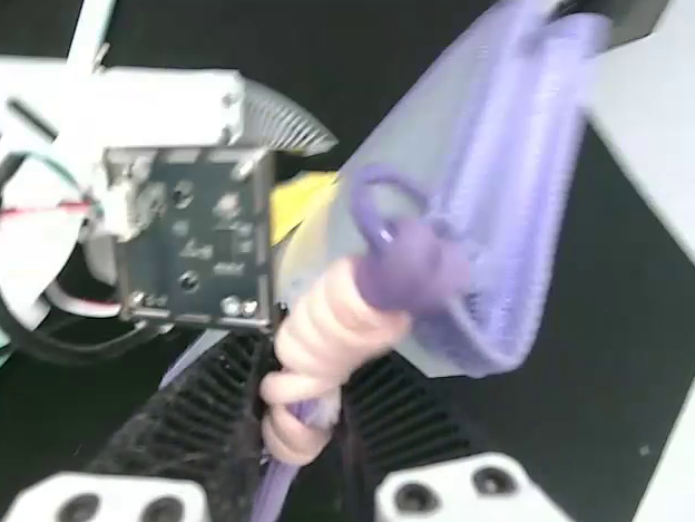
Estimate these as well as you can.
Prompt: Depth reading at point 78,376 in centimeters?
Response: 26.9

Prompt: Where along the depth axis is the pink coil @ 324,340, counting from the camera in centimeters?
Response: 10.1

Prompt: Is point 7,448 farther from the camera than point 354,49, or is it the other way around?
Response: point 354,49

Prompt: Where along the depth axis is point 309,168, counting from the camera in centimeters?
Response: 32.3

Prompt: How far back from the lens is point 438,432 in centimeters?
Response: 9.3

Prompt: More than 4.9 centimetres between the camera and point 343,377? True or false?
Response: true

